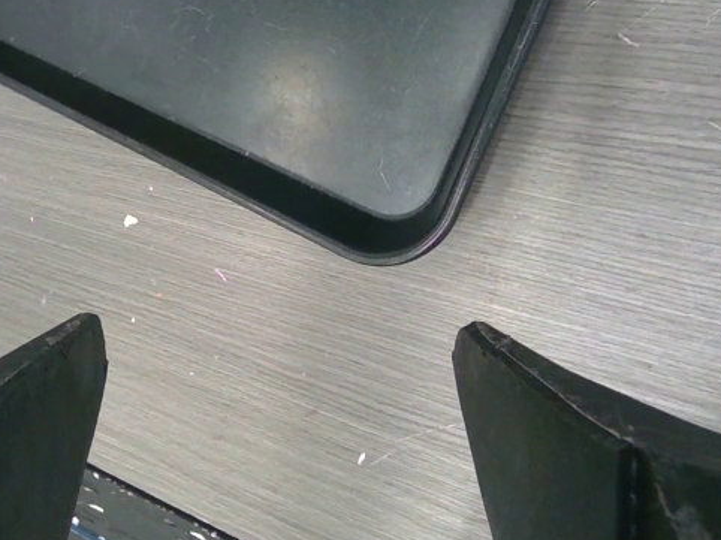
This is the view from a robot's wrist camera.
What's the along-axis gap between the gripper tips and the tray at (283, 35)?
[a] 36.1cm
[b] 18.6cm
[c] 9.6cm
[d] 70.2cm
b
